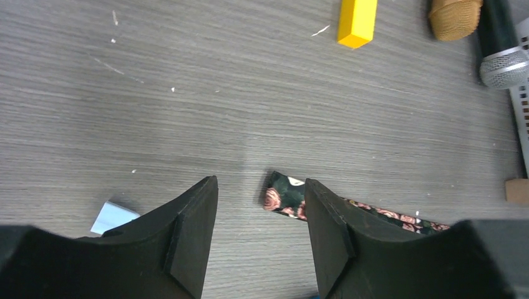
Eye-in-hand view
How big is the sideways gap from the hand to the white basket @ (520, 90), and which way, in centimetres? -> Right: 35.6 centimetres.
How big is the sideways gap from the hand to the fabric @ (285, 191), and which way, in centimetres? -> Right: 2.2 centimetres.
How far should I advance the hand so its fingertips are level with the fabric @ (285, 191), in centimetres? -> Roughly 4.4 centimetres.
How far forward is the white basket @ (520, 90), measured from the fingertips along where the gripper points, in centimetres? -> Roughly 21.6 centimetres.
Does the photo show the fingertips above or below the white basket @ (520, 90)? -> Below.
